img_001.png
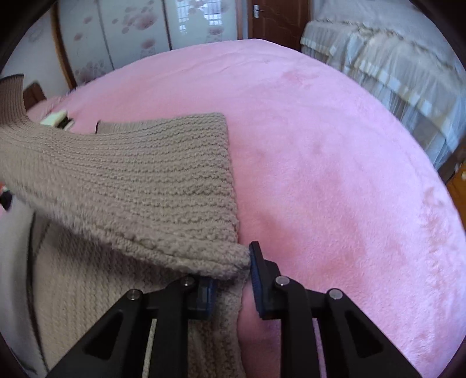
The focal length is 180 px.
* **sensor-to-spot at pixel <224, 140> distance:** 6.8 inches
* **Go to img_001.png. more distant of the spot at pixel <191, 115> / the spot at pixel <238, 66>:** the spot at pixel <238, 66>
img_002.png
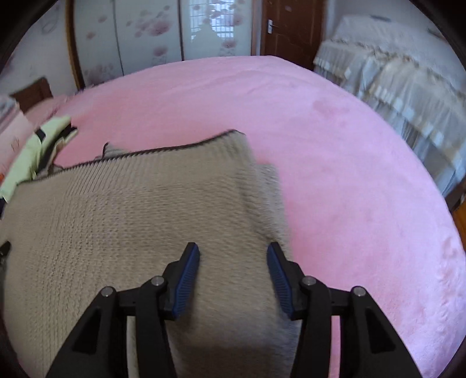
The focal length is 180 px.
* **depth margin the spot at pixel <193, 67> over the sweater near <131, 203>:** 20.1 inches
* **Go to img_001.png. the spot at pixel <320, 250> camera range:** 4.6 inches
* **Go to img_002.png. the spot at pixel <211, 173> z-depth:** 6.4 inches
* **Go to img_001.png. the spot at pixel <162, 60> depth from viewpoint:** 24.4 inches
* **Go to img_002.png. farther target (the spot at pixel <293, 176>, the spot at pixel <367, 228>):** the spot at pixel <293, 176>
